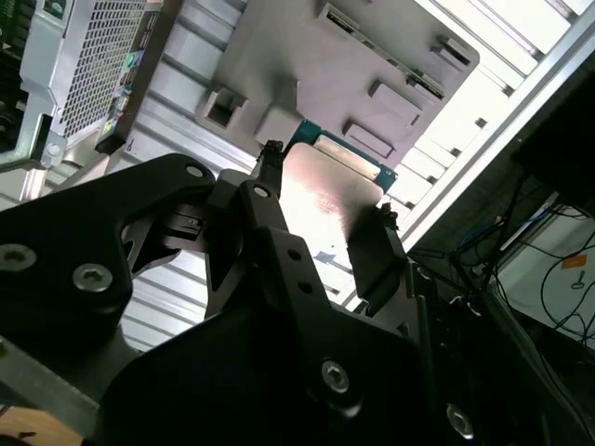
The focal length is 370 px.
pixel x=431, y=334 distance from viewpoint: 86 millimeters
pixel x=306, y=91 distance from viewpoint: 375 millimeters
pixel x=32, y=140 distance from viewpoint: 246 millimeters
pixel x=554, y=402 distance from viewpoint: 86 millimeters
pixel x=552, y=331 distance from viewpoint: 1597 millimeters
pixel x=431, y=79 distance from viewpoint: 347 millimeters
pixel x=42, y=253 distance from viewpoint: 63 millimeters
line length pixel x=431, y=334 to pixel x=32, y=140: 276 millimeters
